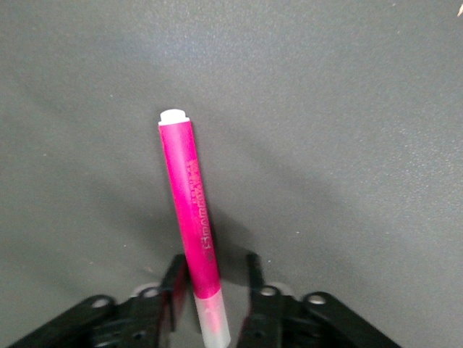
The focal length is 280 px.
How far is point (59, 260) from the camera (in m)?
0.16
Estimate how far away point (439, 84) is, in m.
0.13
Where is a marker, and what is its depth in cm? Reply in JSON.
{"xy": [176, 130], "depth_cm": 12.8}
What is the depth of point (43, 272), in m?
0.16
